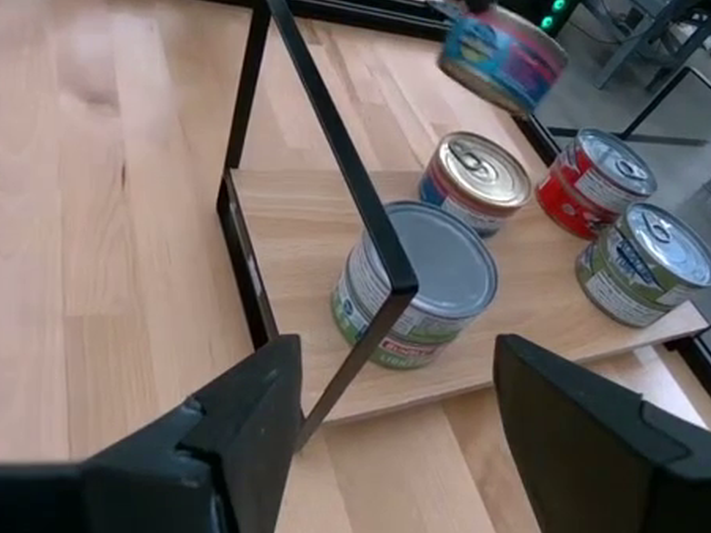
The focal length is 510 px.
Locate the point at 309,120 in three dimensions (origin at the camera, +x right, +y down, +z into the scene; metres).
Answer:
(-0.046, -0.147, 0.517)

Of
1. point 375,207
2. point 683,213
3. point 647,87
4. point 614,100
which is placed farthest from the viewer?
point 647,87

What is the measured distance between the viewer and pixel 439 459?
13.41 inches

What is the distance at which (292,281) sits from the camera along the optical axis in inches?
13.09

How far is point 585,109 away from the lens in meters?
2.93

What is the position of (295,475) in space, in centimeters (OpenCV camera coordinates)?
(-3.5, 12.4, 30.2)

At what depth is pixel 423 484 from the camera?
1.071ft

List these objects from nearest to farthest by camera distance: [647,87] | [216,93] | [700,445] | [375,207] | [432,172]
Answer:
[700,445], [375,207], [432,172], [216,93], [647,87]

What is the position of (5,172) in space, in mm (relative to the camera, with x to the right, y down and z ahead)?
(-245, -66, 357)

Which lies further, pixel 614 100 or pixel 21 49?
pixel 614 100

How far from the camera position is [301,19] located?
2.098ft

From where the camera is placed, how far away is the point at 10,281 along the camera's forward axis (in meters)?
0.31

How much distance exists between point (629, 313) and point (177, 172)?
0.38 metres

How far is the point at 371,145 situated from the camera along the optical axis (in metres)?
0.53

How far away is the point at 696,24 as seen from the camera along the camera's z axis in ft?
10.81

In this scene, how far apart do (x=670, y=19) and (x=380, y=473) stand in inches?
149.11

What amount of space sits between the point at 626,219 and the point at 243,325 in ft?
1.01

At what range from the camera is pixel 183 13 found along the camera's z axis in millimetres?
561

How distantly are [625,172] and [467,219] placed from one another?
0.16m

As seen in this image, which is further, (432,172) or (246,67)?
(432,172)

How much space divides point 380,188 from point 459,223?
0.11 meters

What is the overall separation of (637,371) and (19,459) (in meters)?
0.47

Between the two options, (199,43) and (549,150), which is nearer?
(199,43)
